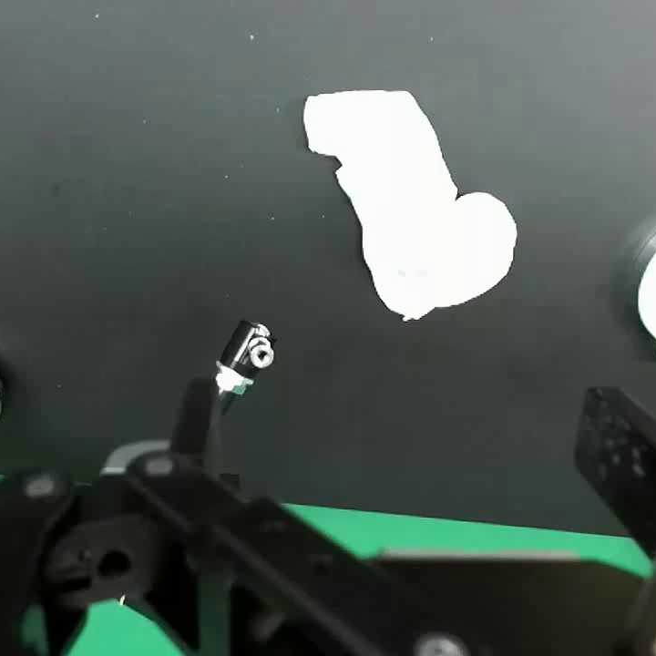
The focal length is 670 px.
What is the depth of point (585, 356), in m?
0.69
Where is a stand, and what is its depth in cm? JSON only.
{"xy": [242, 352], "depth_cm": 49.3}
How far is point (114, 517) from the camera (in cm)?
11.1
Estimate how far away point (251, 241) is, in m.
0.62
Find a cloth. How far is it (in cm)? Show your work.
Location: (405, 209)
Edge pixels: (368, 90), (466, 301)
Size in the image = √((466 − 368)² + (301 − 90)²) = 233 px
Physical size ≈ 22.2 cm
Depth = focal length × physical size ÷ size in the image = 670 × 22.2 ÷ 233 = 63.8 cm
